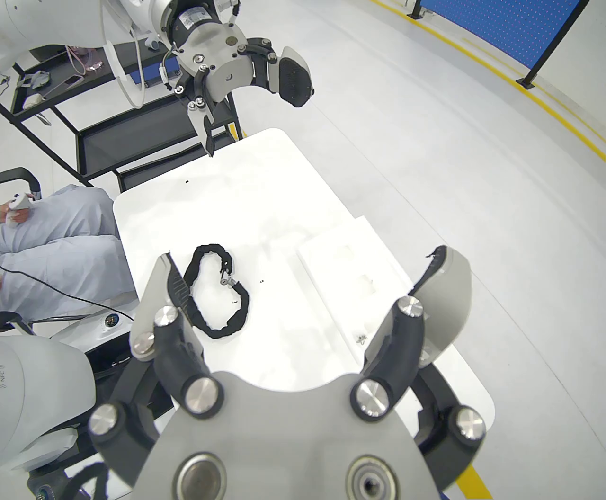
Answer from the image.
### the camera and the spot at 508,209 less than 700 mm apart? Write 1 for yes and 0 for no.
0

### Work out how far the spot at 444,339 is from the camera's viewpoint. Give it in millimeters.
79 mm or so.

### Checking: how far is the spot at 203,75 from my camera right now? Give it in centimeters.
22 cm.

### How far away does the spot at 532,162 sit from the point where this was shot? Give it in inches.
Approximately 59 in.

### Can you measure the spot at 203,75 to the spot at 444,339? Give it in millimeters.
290 mm

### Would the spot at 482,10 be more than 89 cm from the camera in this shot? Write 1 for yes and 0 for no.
1

